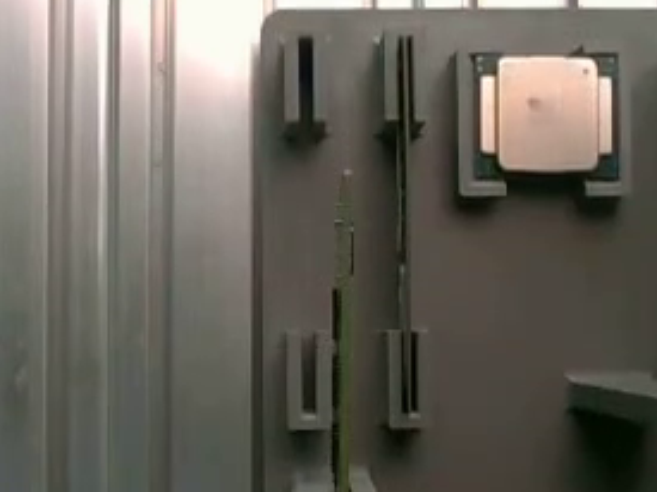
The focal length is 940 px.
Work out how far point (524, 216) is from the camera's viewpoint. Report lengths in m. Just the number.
0.363
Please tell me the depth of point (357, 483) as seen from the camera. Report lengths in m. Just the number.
0.333
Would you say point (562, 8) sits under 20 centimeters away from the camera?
no
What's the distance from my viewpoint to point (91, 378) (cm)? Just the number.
35.7
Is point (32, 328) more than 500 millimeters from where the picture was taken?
no
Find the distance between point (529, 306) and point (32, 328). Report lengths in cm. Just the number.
19.0
